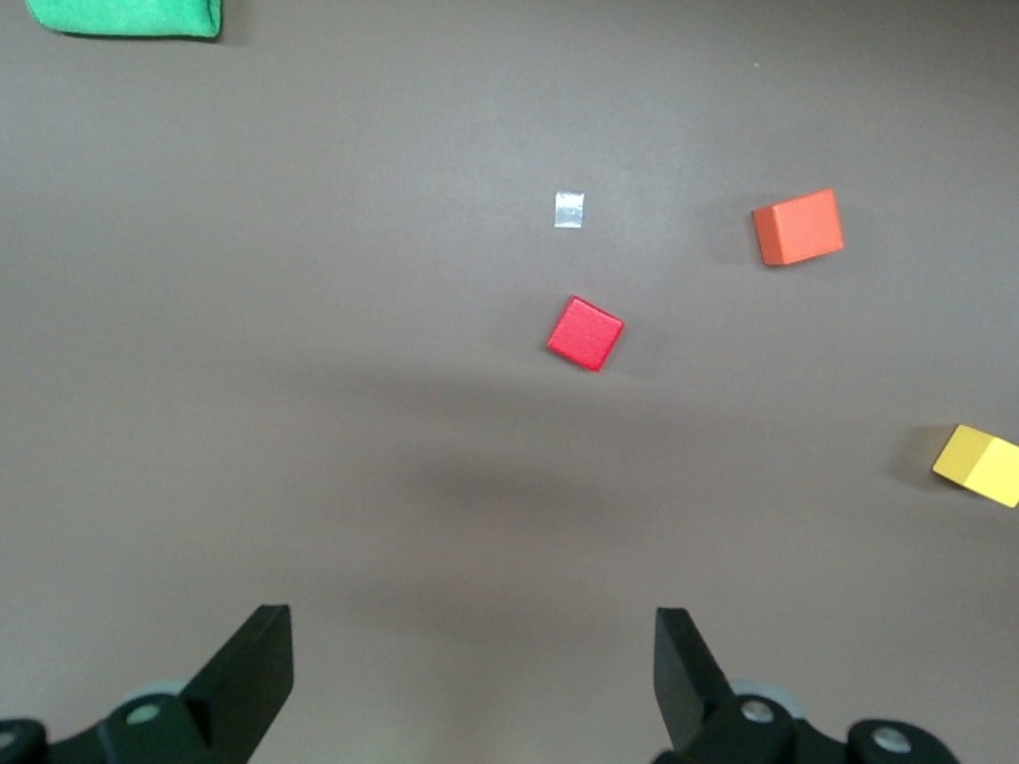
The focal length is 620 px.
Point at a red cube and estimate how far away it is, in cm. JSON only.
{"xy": [585, 333], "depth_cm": 53.0}
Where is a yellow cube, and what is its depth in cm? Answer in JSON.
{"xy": [978, 460], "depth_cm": 51.9}
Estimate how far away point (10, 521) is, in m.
0.618
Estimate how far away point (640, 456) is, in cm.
57.9
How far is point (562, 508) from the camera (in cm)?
59.2
